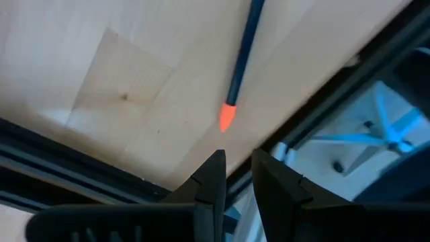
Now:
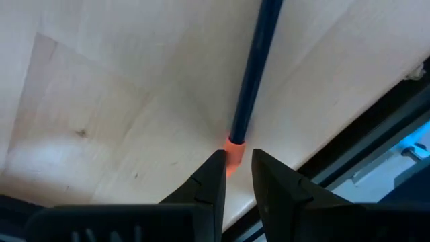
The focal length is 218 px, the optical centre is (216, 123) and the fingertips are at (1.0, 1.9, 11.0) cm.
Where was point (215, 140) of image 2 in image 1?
[215, 104]
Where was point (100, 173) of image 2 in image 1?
[132, 130]
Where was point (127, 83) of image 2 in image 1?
[159, 62]
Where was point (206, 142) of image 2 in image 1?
[209, 106]
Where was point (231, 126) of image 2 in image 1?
[227, 93]
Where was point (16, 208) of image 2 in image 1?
[72, 154]
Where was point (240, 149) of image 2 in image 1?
[233, 109]
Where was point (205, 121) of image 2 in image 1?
[209, 90]
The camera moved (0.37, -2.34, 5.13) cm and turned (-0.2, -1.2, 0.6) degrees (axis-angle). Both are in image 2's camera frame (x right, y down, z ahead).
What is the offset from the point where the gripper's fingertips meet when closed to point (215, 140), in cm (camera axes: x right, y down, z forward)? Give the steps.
In image 1: (215, 104)
Lens distortion: small
Without the rotation = (215, 104) rotated by (0.2, 1.2, -0.6) degrees = (219, 103)
Disparity in y = 103 - 140 = -37 px
Pixels from centre = 103 - 123 = -20 px
Depth = (focal length · move down - pixels from centre · move ahead) / disparity = (218 · (-2.34) - (-20) · 5.13) / (-37) = (-510.12 - (-102.6)) / (-37) = -407.52 / (-37) = 11.0 cm
Right of the camera = (x - centre x) · depth / focal length = (215 - 216) · 11.0 / 218 = -0.1 cm
Down from the camera = (y - centre y) · depth / focal length = (140 - 123) · 11.0 / 218 = 0.9 cm
From the fingertips = (right, down, depth) - fingertips = (-0.1, 0.9, 11.0) - (1.0, 1.9, 11.0) = (-1.1, -1.0, 0.0) cm
Is that point where the fingertips would close? yes
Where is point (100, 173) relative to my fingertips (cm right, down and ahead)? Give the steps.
In image 1: (132, 130)
Lens distortion: small
Without the rotation = (132, 130) rotated by (0.2, 1.2, -0.6) degrees = (137, 130)
Disparity in y = 130 - 173 = -43 px
Pixels from centre = 130 - 123 = 7 px
Depth = (focal length · move down - pixels from centre · move ahead) / disparity = (218 · (-2.34) - 7 · 5.13) / (-43) = (-510.12 - 35.91) / (-43) = -546.03 / (-43) = 12.7 cm
Right of the camera = (x - centre x) · depth / focal length = (100 - 216) · 12.7 / 218 = -6.8 cm
Down from the camera = (y - centre y) · depth / focal length = (173 - 123) · 12.7 / 218 = 2.9 cm
From the fingertips = (right, down, depth) - fingertips = (-6.8, 2.9, 12.7) - (1.0, 1.9, 11.0) = (-7.8, 1.0, 1.7) cm
Is that point where the fingertips would close? no
